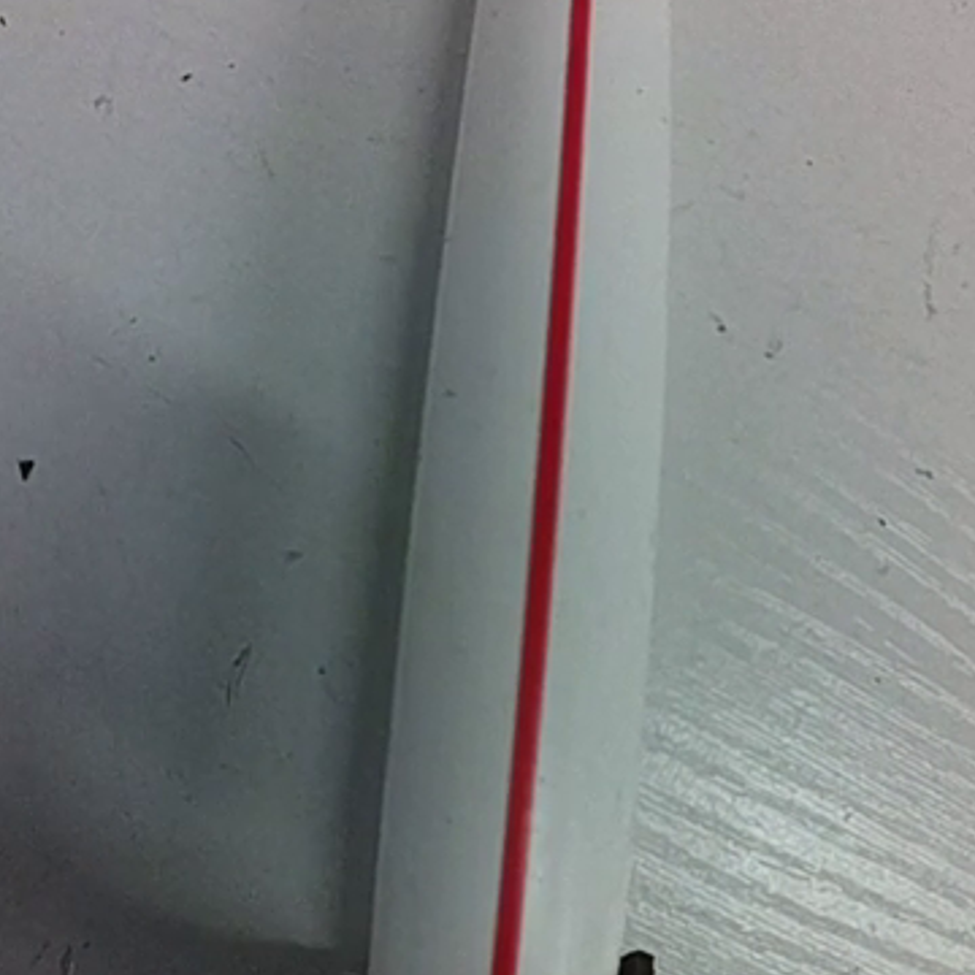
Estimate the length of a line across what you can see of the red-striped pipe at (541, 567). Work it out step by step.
True size ~ 2.8 cm
Edge pixels: (406, 555), (657, 579)
Apparent size = sqrt((657 - 406)**2 + (579 - 555)**2) = 252 px
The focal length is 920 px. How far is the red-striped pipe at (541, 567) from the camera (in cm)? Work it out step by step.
Depth = focal length * true size / apparent size = 920 * 2.8 / 252 = 10.2 cm
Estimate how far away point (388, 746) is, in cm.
10.2
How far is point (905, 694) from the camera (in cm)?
10.4
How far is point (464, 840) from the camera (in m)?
0.094
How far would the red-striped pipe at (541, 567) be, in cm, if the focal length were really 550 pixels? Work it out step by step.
Depth = focal length * true size / apparent size = 550 * 2.8 / 252 = 6.1 cm
